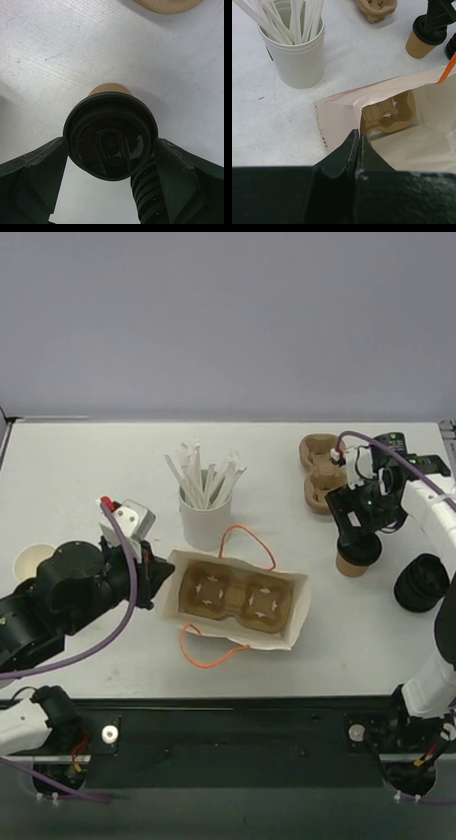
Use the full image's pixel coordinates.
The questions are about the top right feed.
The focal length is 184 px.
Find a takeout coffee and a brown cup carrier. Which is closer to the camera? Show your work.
Takeout coffee: pixel (418, 44), depth ≈ 46.2 cm
Brown cup carrier: pixel (390, 114), depth ≈ 40.1 cm
Compare the depths: 40.1 < 46.2
Answer: brown cup carrier
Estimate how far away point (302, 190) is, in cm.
3.1
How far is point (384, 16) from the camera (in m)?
0.51
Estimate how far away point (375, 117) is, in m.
0.39
